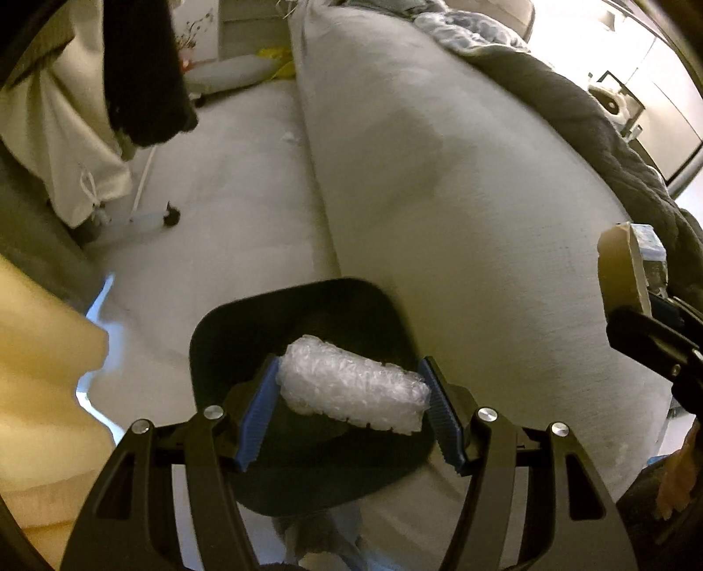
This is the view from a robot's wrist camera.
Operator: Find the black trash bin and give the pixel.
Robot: (229, 334)
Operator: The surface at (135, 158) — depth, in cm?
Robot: 59.6 centimeters.
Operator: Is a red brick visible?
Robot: No.
